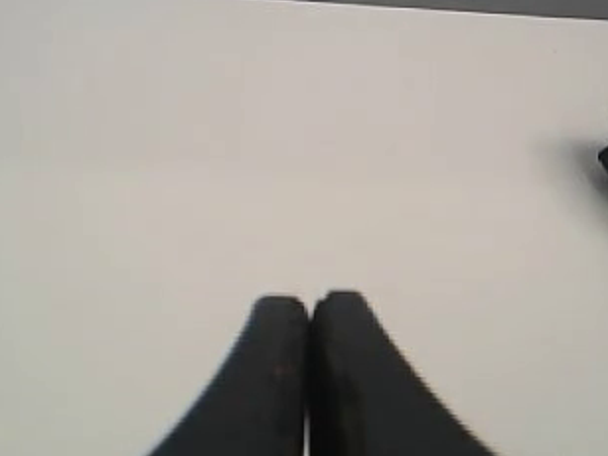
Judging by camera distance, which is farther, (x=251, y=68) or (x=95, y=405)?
(x=251, y=68)

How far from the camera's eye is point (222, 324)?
40.7 centimetres

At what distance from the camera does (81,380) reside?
0.38 metres

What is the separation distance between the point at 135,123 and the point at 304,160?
0.316 feet

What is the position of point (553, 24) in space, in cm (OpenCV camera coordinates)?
(17.7, -14.4, 68.2)

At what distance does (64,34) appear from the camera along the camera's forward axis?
602mm

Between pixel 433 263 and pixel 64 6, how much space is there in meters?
0.33

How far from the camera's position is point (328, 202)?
48.2 cm

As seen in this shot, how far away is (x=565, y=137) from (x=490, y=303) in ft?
0.53

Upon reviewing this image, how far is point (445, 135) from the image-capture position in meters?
0.54

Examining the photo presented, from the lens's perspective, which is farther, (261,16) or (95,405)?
(261,16)

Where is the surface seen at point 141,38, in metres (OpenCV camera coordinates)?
(-0.104, -0.120, 0.609)

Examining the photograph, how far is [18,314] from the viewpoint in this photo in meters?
0.40

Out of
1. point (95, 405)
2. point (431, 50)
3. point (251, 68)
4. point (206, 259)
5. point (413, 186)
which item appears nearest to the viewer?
point (95, 405)

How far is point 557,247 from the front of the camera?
0.47 m

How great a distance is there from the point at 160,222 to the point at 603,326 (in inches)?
8.03

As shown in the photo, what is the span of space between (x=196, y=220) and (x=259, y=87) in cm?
13.8

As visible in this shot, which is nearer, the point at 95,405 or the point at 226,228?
the point at 95,405

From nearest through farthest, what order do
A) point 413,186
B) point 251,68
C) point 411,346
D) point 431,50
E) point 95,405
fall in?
point 95,405, point 411,346, point 413,186, point 251,68, point 431,50

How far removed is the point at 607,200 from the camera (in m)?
0.51

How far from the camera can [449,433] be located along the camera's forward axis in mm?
86

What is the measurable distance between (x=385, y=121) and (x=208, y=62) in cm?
12.0

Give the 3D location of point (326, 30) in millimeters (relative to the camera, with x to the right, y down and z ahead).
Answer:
(15, -132, 641)
